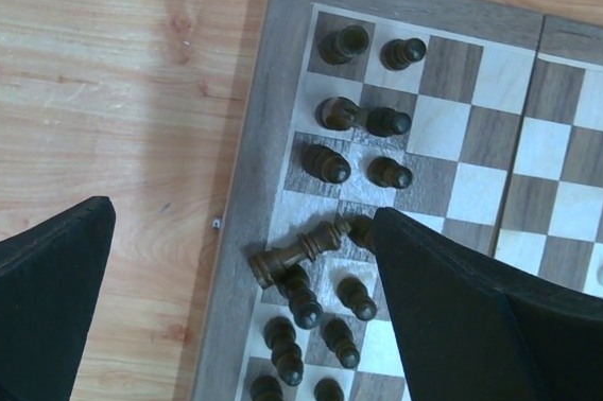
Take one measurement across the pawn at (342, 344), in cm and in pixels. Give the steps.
Physical span ≈ 2.7 cm
Edge pixels: (329, 321), (356, 366)
Span in the image = sqrt((356 - 329)^2 + (366 - 321)^2) = 52 px
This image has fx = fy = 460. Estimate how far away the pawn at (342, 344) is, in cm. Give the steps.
Depth = focal length * physical span / span in the image = 460 * 2.7 / 52 = 23.9 cm
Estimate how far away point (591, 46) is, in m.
0.24
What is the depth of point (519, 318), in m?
0.07
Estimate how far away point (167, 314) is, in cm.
26.3
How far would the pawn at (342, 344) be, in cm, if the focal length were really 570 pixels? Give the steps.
Depth = focal length * physical span / span in the image = 570 * 2.7 / 52 = 29.6 cm
